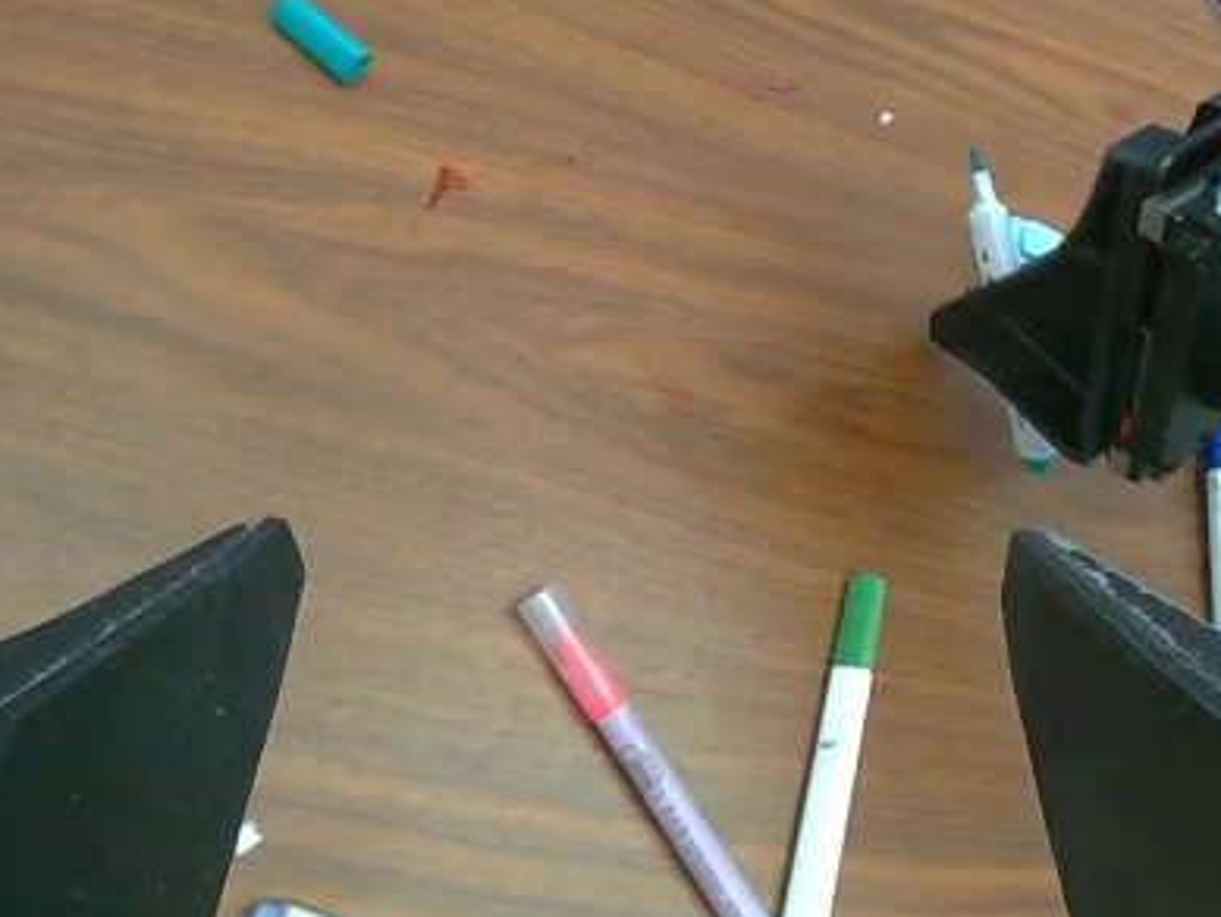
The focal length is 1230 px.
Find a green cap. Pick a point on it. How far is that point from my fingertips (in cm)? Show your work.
Where the fingertips would meet: at (646, 554), depth ≈ 14.8 cm
Green cap: at (864, 607), depth ≈ 38.2 cm
Ahead = object depth − fingertip depth = 38.2 − 14.8 = 23.4 cm
Right of the fingertips ≈ 5.5 cm
Down from the fingertips ≈ 5.5 cm
Straight-line distance = √(ahead² + right² + down²) = √(23.4² + 5.5² + 5.5²) = 24.7 cm
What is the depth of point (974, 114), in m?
0.487
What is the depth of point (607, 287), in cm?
39.1
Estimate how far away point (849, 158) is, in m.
0.452
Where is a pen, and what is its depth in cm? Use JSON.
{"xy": [601, 695], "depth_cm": 33.6}
